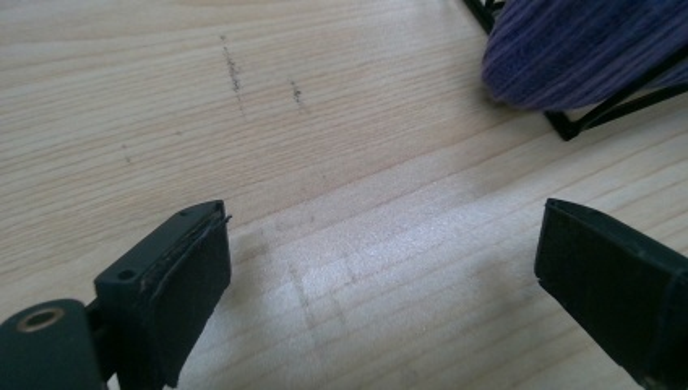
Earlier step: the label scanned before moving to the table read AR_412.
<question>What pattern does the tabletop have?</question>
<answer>Light wood grain</answer>
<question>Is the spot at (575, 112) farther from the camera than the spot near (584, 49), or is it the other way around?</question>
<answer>The spot at (575, 112)</answer>
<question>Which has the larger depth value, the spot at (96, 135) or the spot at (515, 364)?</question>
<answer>The spot at (96, 135)</answer>
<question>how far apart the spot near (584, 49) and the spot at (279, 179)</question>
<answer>98 millimeters</answer>
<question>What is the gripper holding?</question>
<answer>The gripper isn't holding anything; its jaws are open and empty.</answer>
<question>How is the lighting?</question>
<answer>The lighting is rather dim, with a soft sheen on the table.</answer>
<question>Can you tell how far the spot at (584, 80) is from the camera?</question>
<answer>103 millimeters</answer>
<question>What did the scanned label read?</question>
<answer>AR_412</answer>
